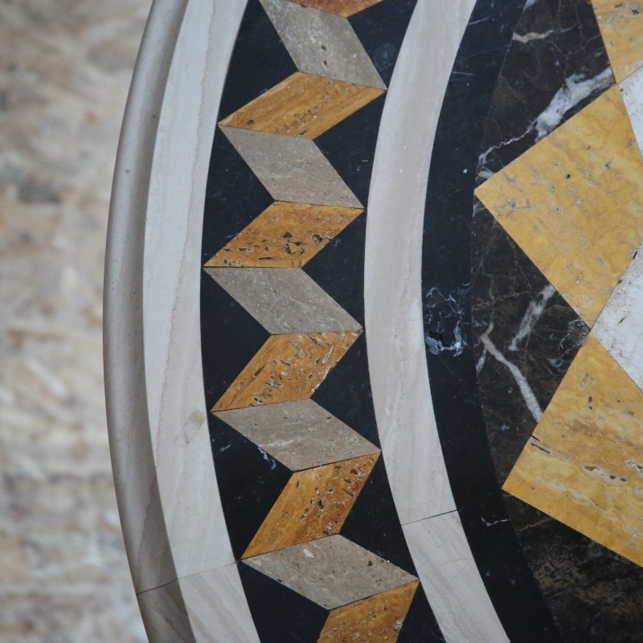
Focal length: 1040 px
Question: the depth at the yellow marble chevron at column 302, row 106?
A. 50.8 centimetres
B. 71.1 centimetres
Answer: A

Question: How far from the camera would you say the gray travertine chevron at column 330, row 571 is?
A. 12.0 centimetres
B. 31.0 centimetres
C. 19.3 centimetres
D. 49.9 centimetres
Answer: D

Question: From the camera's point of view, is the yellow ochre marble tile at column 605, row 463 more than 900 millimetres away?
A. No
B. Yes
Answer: A

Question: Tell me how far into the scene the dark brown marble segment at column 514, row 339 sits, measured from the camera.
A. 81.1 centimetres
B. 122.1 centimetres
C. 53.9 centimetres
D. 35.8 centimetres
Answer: C

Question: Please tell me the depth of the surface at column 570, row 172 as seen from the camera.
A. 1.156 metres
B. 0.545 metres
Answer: B

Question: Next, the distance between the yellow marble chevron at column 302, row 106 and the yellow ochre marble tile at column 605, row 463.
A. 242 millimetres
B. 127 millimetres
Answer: A

